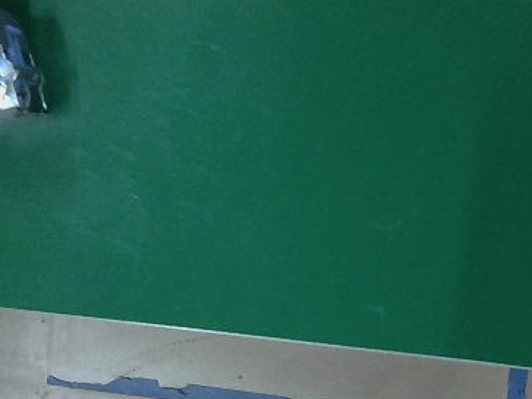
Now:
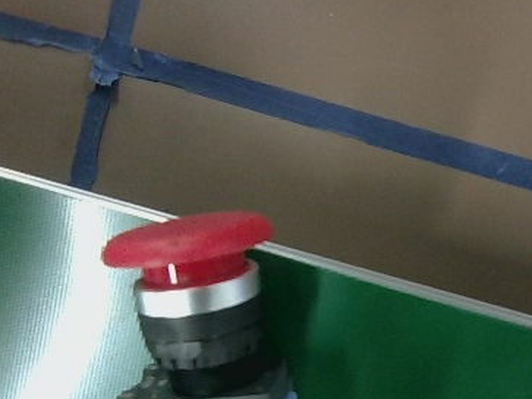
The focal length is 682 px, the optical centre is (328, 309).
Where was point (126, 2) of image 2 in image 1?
out of view
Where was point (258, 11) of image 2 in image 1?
out of view
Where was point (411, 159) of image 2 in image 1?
out of view
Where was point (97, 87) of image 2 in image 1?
out of view
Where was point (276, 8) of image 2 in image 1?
out of view
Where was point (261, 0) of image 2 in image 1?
out of view
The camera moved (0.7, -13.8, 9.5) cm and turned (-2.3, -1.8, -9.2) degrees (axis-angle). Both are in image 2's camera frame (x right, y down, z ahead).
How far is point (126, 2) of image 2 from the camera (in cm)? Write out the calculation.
Same point in image 1: out of view, so can't triangulate
Depth by eye ≈ 24.0 cm
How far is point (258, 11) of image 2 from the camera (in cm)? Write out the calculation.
Same point in image 1: out of view, so can't triangulate
Depth by eye ≈ 23.7 cm
